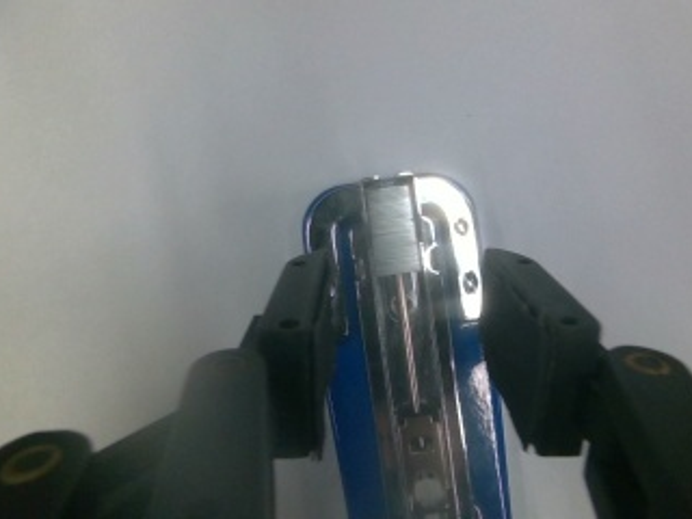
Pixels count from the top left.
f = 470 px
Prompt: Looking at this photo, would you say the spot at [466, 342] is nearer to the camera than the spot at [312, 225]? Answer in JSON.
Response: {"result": true}

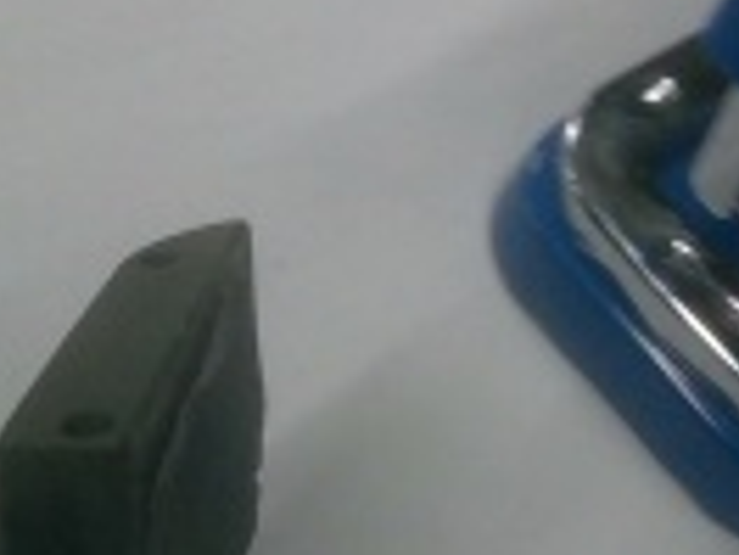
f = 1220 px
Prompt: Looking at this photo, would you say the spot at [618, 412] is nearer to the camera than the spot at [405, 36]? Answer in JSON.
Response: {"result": true}

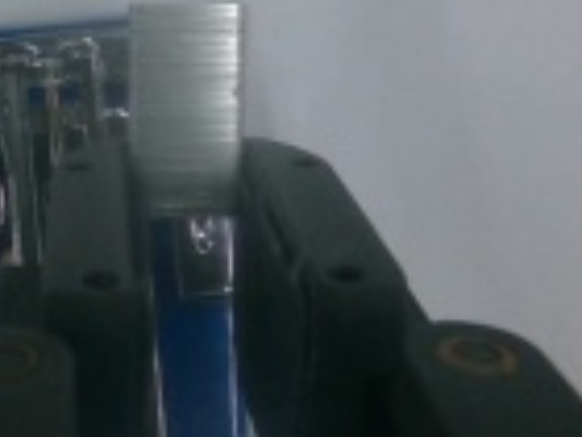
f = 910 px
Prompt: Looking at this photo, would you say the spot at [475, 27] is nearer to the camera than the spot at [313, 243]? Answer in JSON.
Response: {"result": false}

